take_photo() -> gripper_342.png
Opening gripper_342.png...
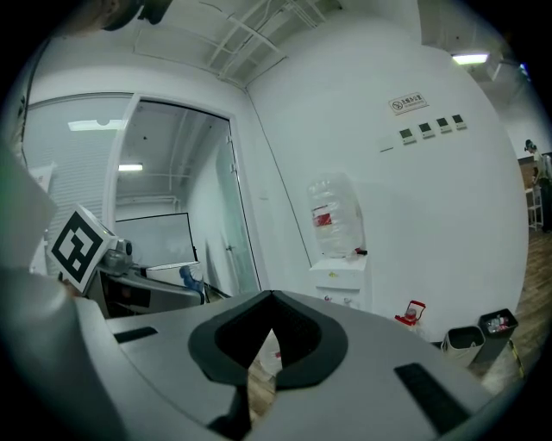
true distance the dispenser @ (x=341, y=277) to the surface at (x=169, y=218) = 227 cm.
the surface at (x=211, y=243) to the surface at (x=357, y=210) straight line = 227 cm.
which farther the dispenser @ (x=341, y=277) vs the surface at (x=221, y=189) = The surface at (x=221, y=189).
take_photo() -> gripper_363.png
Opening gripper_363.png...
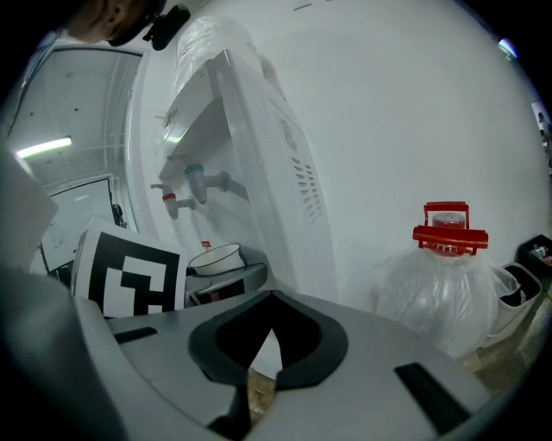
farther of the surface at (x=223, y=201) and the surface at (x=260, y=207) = The surface at (x=223, y=201).
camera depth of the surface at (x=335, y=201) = 33 cm.
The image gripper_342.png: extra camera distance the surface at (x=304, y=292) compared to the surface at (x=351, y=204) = 41 cm.
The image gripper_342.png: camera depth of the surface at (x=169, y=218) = 169 cm.
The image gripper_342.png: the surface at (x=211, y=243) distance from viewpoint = 220 cm.
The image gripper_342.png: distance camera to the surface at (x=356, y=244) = 61 cm.
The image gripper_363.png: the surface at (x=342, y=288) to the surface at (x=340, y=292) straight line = 2 cm.
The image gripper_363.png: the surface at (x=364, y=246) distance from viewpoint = 32 cm.
